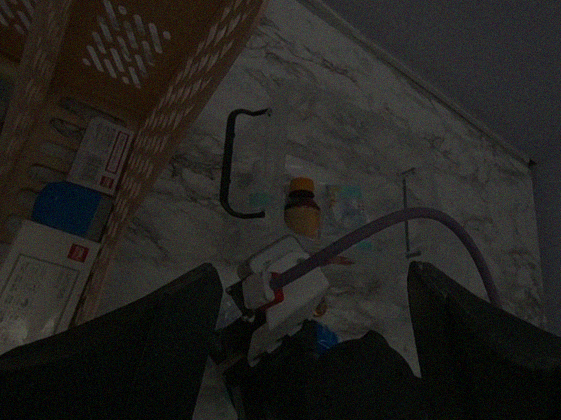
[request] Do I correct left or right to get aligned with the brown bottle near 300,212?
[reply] left
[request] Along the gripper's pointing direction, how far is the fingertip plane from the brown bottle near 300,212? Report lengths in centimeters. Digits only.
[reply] 22.8
